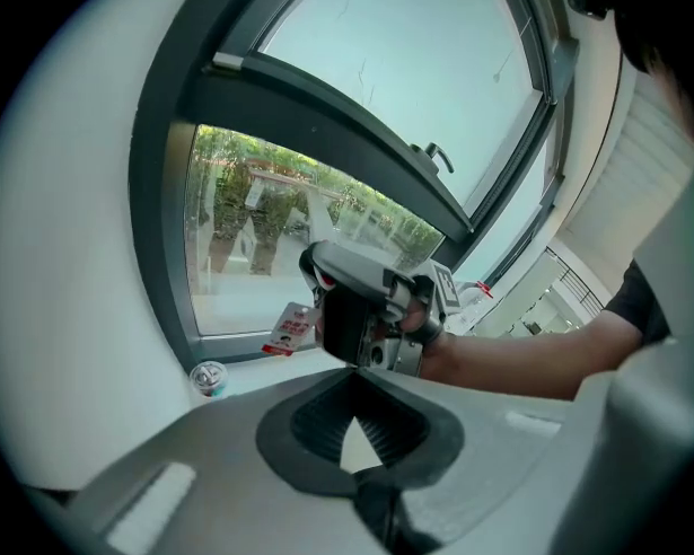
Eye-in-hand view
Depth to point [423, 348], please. About 15.9 centimeters
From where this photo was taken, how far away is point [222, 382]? About 33.4 centimeters
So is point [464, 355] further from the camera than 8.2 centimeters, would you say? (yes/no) Yes
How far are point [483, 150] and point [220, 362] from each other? About 115.5 centimeters
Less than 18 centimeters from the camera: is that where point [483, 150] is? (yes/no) No
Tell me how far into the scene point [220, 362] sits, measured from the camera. About 44.4 centimeters
